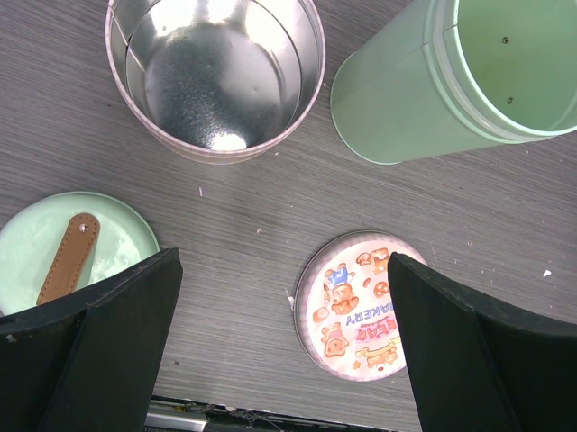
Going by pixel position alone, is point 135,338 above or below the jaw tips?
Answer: Below.
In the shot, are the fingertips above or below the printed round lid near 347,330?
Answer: Above.
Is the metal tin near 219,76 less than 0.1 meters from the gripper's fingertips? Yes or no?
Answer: No.
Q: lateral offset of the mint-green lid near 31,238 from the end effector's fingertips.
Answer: Left 0.169 meters.
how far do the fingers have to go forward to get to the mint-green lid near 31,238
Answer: 0.057 meters.
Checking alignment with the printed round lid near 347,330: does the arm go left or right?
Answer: Right.
